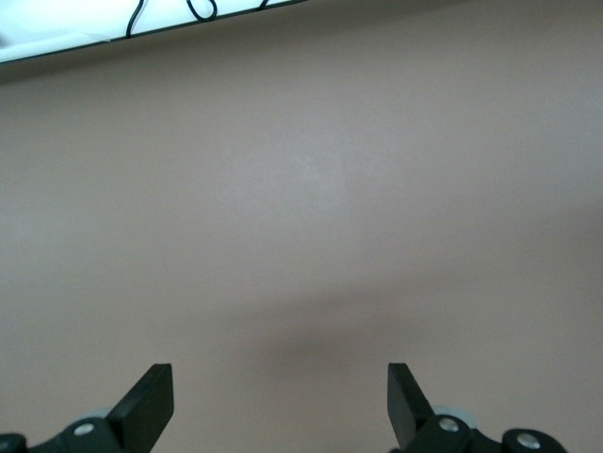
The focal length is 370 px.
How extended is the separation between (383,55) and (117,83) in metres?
0.439

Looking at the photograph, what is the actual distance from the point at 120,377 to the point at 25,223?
305mm

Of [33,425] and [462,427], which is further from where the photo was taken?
[33,425]

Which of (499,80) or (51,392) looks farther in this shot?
(51,392)

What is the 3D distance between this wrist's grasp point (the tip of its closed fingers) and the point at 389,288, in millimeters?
449

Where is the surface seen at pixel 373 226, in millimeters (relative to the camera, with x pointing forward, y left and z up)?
(586, -111, 7)

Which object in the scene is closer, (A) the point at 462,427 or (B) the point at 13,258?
(A) the point at 462,427

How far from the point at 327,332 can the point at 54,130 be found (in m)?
0.565

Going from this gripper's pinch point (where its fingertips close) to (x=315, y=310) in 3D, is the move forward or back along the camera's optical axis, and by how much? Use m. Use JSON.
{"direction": "forward", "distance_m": 0.430}

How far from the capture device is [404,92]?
0.578 meters

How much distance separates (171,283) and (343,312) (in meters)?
0.287

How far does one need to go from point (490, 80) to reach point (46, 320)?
0.831 meters

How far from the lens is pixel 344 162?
0.586 meters

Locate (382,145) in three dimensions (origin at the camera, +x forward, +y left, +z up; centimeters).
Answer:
(58.2, -12.5, 13.5)

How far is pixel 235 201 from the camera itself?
596 millimetres

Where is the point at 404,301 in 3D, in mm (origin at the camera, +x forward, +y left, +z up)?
(586, -161, -114)

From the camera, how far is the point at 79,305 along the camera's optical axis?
24.10 inches

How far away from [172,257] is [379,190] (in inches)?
13.95

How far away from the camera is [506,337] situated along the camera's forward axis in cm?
57.9

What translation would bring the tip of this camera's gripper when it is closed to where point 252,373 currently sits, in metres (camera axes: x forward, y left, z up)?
(0.436, 0.075, -0.172)

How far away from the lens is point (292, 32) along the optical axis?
58.5 centimetres

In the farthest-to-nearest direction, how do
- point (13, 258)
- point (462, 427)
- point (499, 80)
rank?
point (13, 258) → point (499, 80) → point (462, 427)

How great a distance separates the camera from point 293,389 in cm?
59.7

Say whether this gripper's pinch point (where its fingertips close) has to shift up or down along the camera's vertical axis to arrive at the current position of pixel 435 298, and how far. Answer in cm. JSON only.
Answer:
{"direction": "down", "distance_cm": 4.7}

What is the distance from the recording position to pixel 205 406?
605 millimetres

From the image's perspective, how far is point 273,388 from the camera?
1.964 ft

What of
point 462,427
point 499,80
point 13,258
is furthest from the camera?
point 13,258
